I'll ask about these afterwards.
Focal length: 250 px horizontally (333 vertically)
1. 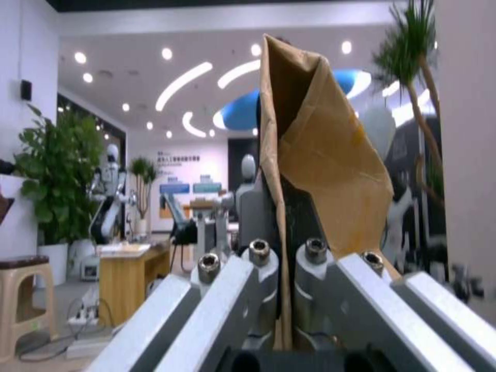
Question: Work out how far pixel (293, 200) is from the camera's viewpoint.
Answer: 11.6 centimeters

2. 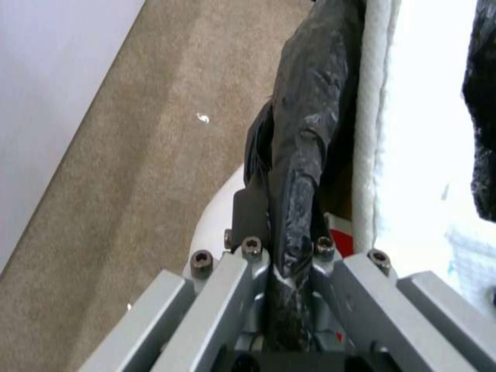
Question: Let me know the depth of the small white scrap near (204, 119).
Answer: 62.3 centimeters

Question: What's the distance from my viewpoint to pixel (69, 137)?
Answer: 48.8 centimeters

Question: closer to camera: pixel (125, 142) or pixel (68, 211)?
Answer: pixel (68, 211)

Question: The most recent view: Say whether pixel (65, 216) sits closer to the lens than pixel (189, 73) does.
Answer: yep

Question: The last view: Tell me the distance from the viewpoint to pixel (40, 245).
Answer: 44.0 centimeters

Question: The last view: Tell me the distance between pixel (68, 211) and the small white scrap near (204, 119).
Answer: 31.9 centimeters

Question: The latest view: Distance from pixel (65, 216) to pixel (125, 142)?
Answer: 15.8 centimeters

